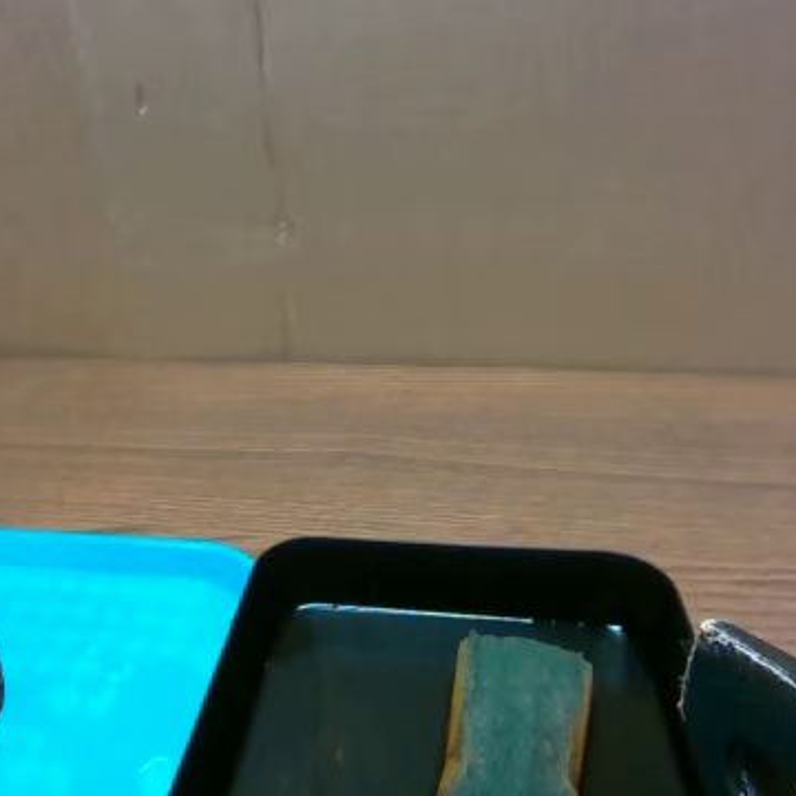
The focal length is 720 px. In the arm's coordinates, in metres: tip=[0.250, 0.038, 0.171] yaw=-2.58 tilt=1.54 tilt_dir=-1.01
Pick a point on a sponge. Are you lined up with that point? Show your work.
Sponge: at (525, 708)
Going straight down, the gripper lands: below the picture
Offset right in the picture: about 0.063 m
Offset up in the picture: about 0.121 m
Picture right, in the arm's axes = (cos(yaw), sin(yaw)) = (cos(-2.58), sin(-2.58)) = (-0.846, -0.533)
Picture up, in the arm's axes = (-sin(yaw), cos(yaw)) = (0.533, -0.846)
Move = offset right * picture right + offset up * picture up = 0.063 * (-0.846, -0.533) + 0.121 * (0.533, -0.846) = (0.011, -0.136) m
Target = tip + move = (0.250, 0.038) + (0.011, -0.136) = (0.261, -0.098) m
Length of the move = sqrt(0.011^2 + (-0.136)^2) = 0.136 m
Lined up (within 0.02 m)? 0.136 >= 0.02, so no
